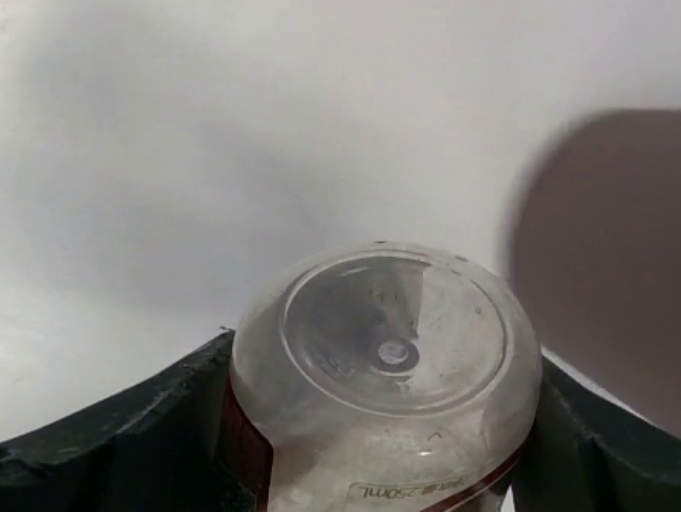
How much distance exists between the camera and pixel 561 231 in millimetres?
292

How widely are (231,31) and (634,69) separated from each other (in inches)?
9.86

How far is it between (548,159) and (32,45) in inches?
9.71

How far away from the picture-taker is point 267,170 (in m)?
0.284

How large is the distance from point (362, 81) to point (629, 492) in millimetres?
255

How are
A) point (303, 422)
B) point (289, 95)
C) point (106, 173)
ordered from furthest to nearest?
point (289, 95) → point (106, 173) → point (303, 422)

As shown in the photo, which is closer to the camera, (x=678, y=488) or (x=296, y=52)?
(x=678, y=488)

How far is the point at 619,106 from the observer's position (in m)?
0.364

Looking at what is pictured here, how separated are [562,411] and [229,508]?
0.228 ft

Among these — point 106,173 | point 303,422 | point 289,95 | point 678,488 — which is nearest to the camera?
point 678,488

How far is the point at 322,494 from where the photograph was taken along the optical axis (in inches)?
4.19

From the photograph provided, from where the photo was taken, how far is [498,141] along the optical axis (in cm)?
33.3

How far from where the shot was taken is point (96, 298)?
0.267 metres

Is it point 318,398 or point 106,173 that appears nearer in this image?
point 318,398

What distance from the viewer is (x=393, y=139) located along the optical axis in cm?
30.6

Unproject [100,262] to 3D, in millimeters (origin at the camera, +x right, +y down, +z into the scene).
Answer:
(-101, 3, 264)

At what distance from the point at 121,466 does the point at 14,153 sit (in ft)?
0.647

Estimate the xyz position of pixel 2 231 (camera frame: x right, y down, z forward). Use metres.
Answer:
(-0.132, -0.009, 0.247)

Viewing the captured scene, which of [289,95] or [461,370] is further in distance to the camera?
[289,95]

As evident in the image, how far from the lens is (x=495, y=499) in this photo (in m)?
0.114

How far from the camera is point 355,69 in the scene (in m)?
0.289

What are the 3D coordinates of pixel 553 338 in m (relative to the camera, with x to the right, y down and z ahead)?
(0.113, 0.044, 0.309)

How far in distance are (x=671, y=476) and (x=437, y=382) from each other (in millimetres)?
53
